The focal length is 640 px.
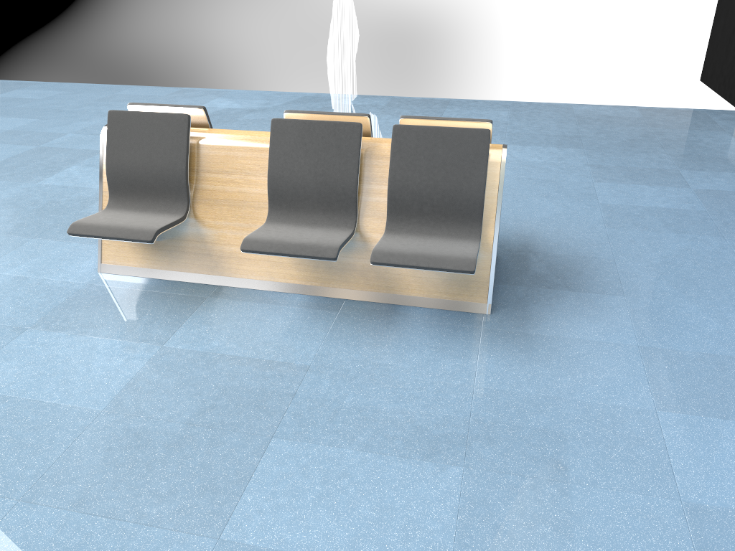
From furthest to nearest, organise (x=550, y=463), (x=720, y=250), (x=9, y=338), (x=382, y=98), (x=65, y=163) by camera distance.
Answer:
1. (x=382, y=98)
2. (x=65, y=163)
3. (x=720, y=250)
4. (x=9, y=338)
5. (x=550, y=463)

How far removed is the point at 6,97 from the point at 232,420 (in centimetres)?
762

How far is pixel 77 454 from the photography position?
2.39 m

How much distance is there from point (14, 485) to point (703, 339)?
3015mm

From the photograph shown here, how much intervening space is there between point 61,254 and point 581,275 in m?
3.16

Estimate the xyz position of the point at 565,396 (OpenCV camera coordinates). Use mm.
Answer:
(834, 510, 2685)

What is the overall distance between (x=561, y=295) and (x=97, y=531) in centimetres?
249

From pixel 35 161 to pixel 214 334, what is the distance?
3.68 metres

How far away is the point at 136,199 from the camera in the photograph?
3599 mm

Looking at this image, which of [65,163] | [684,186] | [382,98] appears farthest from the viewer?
[382,98]

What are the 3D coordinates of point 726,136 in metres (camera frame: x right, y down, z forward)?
(3.61, -1.40, 6.40)

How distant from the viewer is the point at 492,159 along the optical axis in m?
3.20

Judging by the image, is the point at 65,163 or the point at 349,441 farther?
the point at 65,163

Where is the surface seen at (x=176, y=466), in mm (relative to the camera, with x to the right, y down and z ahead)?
(-697, 700, 2328)

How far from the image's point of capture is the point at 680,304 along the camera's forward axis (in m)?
3.38

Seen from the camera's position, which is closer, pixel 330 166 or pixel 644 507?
pixel 644 507

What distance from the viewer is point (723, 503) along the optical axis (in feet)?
7.10

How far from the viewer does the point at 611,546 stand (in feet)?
6.59

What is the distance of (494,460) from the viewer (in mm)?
2350

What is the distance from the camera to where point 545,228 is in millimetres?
4307

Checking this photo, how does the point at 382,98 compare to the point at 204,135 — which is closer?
the point at 204,135

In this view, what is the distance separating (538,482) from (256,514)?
99 cm

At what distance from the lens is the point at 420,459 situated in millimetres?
2356
